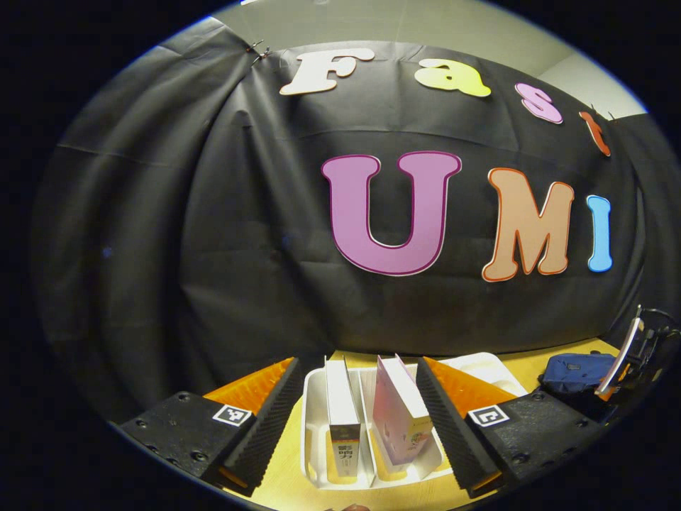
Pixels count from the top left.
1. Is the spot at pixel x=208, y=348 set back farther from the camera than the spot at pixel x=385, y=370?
Yes.
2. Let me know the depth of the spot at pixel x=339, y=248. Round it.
About 54 cm.
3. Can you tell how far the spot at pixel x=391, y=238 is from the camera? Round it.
About 50 cm.
